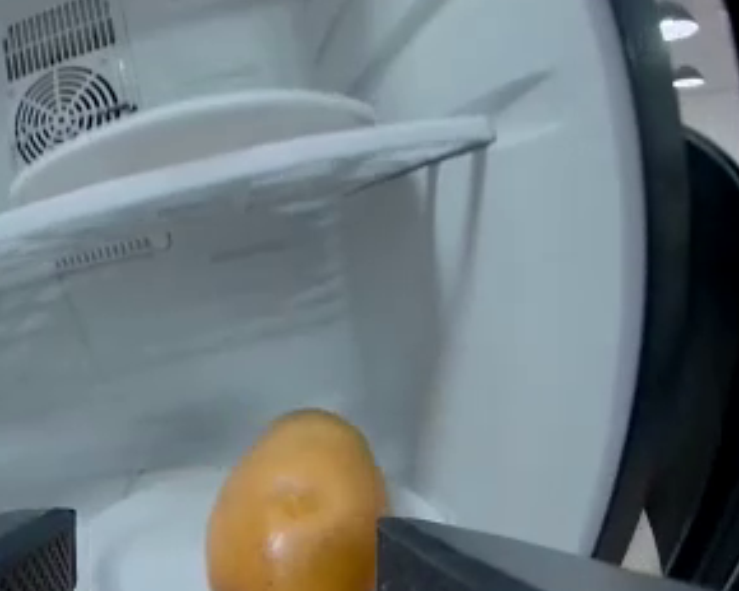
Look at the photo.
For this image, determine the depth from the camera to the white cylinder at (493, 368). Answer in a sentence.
I'd need a view that shows the white cylinder, and this one doesn't.
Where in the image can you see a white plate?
(136, 589)
